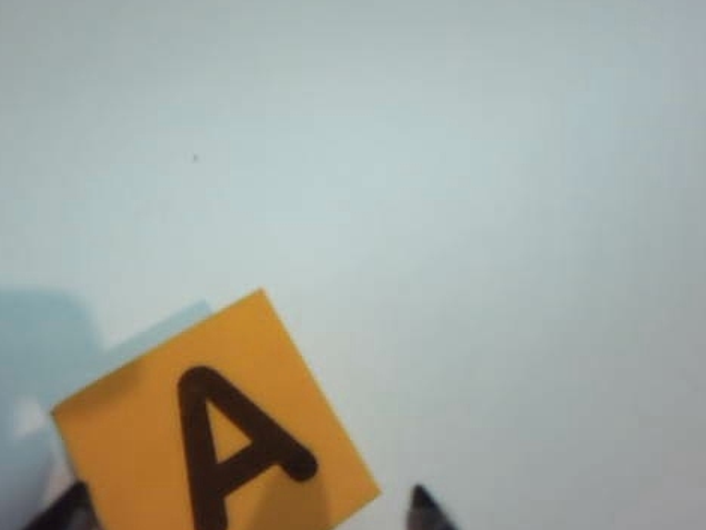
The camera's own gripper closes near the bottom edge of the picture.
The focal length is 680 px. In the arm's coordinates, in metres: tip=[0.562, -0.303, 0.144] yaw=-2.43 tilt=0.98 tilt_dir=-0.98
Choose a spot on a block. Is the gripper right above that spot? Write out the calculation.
Block: at (212, 454)
Where the gripper would land: (227, 526)
Gap right in the picture ≈ -0.004 m
Gap up in the picture ≈ 0.012 m
Picture right, in the arm's axes = (cos(yaw), sin(yaw)) = (cos(-2.43), sin(-2.43)) = (-0.757, -0.653)
Picture up, in the arm's axes = (-sin(yaw), cos(yaw)) = (0.653, -0.757)
Move = gap right × picture right + gap up × picture up = -0.004 × (-0.757, -0.653) + 0.012 × (0.653, -0.757) = (0.011, -0.006) m
Goal = tip + move = (0.562, -0.303) + (0.011, -0.006) = (0.573, -0.309) m
Length of the move = √(0.011² + (-0.006)²) = 0.013 m
Lined up (within 0.02 m)? 0.013 < 0.02, so yes
